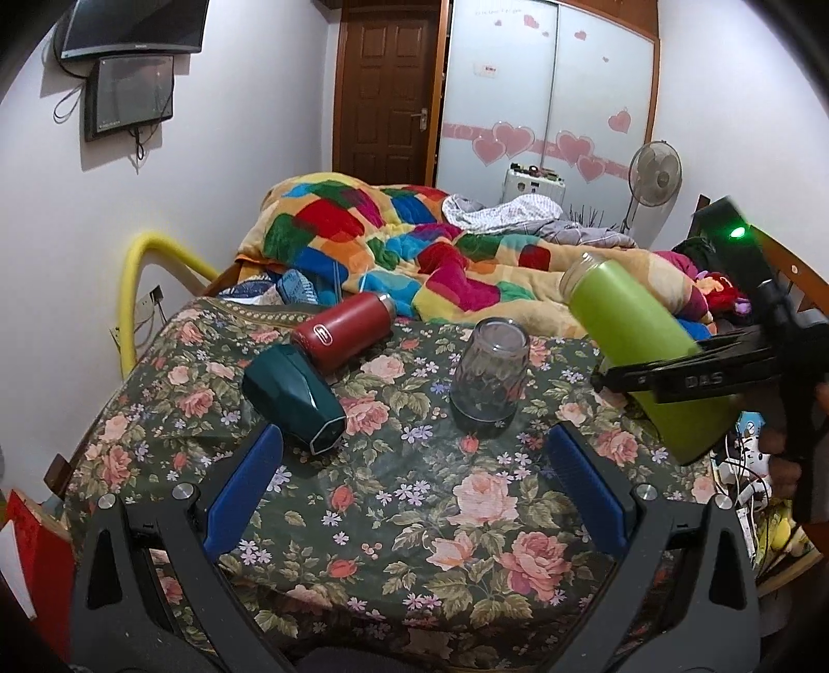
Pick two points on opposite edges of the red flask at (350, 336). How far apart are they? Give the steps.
True size ~ 6.0 cm
Edge pixels: (333, 306), (360, 353)
Apparent size = sqrt((360 - 333)**2 + (353 - 306)**2) = 54 px
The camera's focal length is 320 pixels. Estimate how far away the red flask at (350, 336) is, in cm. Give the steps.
Distance from the camera = focal length * true size / apparent size = 320 * 6.0 / 54 = 35.6 cm
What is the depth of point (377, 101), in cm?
216.1
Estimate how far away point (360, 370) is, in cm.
35.4
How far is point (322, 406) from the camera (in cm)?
24.8
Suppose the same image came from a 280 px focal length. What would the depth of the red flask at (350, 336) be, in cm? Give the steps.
Distance from the camera = focal length * true size / apparent size = 280 * 6.0 / 54 = 31.1 cm
